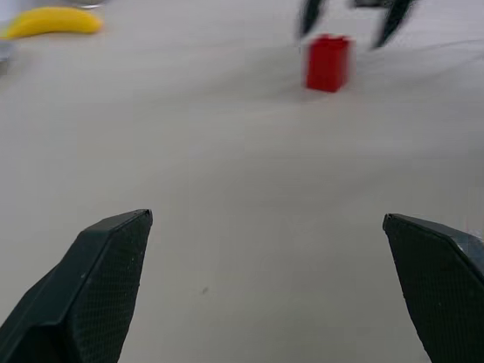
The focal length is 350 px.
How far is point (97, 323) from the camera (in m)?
0.065
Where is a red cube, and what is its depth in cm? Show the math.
Location: (328, 52)
Opposite edges: (325, 91), (331, 36)
Size in the image = √((331 - 325)² + (91 - 36)²) = 55 px
Real size ≈ 4.8 cm
Depth = focal length · real size / size in the image = 350 · 4.8 / 55 = 30.5 cm
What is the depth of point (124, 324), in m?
0.078
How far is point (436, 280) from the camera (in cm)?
7.5
